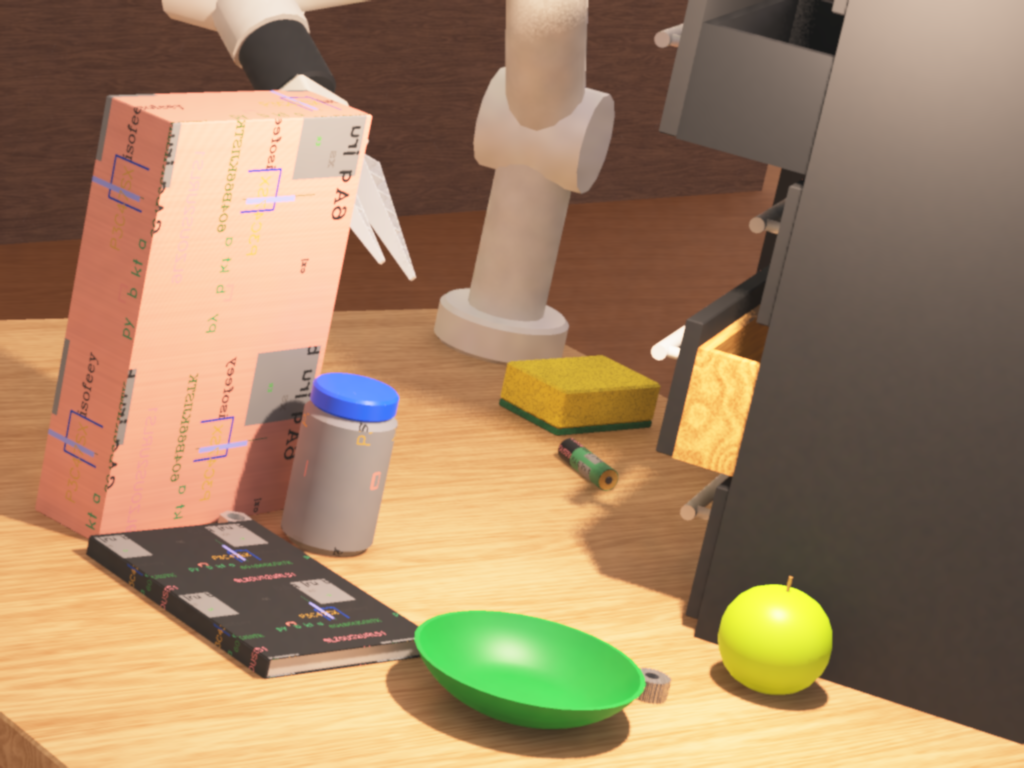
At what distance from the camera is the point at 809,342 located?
6.447ft

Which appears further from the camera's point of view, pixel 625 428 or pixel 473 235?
pixel 473 235

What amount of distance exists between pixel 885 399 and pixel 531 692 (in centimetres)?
30.6

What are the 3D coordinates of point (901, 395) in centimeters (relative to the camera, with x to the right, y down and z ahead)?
(25.3, 0.7, 195.2)

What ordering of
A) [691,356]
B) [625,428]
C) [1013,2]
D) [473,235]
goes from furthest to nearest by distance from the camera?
[473,235]
[625,428]
[691,356]
[1013,2]

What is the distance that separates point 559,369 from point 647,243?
4.478m

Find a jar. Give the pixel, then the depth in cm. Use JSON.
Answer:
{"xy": [340, 464], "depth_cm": 201.3}

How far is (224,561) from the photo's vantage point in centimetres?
194.9

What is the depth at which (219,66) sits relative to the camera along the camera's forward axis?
6066 mm

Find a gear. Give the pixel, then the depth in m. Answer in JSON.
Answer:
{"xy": [655, 686], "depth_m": 1.904}

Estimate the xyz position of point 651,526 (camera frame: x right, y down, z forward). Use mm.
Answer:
(104, 106, 2237)

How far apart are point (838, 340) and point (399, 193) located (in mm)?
4709

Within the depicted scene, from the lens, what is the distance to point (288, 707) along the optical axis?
5.850 feet

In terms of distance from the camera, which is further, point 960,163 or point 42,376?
point 42,376

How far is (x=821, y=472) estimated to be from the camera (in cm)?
198.1

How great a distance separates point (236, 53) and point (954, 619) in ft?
2.570

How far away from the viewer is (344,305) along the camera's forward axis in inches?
231.62

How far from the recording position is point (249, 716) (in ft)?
5.772

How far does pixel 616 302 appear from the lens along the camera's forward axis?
634.0 centimetres
